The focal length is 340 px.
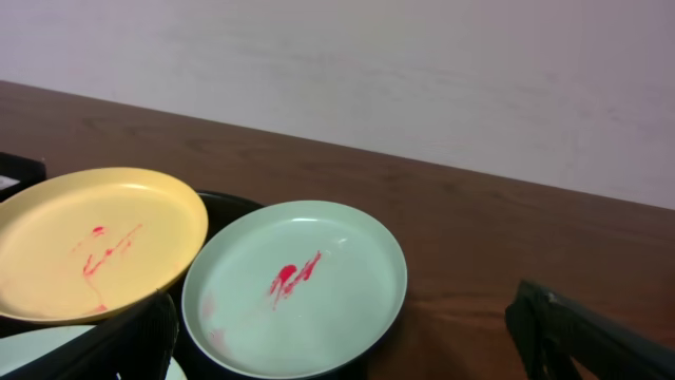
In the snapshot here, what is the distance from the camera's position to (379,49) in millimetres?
531

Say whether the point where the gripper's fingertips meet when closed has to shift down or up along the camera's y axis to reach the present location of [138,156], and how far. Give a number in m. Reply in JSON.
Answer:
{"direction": "up", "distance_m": 0.081}

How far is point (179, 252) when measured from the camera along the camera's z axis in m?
0.315

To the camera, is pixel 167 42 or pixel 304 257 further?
pixel 167 42

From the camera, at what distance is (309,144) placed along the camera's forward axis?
23.94 inches

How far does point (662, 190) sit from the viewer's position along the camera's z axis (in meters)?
0.553

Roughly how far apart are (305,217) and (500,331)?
8.24 inches

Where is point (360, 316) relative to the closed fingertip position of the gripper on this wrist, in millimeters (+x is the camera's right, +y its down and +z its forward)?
(20, 61, 161)

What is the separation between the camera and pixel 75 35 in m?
0.613

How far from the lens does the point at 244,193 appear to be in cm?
44.4

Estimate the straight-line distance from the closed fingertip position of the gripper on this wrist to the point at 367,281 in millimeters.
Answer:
194

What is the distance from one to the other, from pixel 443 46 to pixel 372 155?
202 mm

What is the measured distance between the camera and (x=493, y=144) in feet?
1.861

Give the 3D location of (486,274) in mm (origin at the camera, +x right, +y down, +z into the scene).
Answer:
(164, 93, 367)

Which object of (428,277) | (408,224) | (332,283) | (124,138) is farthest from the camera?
(124,138)

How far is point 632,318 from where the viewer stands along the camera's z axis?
13.27 inches

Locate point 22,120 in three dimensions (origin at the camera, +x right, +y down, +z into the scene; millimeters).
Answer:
(-503, -109, 547)

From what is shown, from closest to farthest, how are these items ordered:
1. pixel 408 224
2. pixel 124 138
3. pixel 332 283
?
1. pixel 332 283
2. pixel 408 224
3. pixel 124 138

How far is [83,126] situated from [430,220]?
569mm

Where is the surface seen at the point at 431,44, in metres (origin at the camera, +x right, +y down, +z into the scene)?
(0.147, -0.217, 0.516)

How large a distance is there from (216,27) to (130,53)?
180mm

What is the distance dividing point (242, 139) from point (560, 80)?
508 mm

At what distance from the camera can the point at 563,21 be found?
1.547 feet

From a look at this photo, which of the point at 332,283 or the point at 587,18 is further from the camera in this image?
the point at 587,18

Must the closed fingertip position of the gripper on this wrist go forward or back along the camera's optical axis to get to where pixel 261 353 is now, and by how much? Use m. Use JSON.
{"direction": "forward", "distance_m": 0.150}

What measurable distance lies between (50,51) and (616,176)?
1.029 meters
